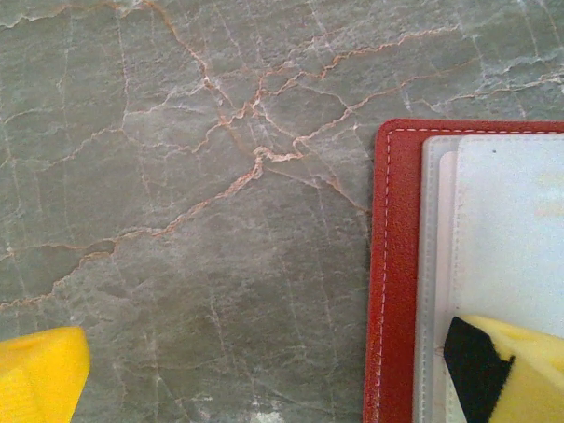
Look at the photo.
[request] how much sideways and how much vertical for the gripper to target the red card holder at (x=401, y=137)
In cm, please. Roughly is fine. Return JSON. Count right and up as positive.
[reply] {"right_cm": 4, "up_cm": 4}
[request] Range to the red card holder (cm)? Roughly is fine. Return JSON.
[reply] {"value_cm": 11}
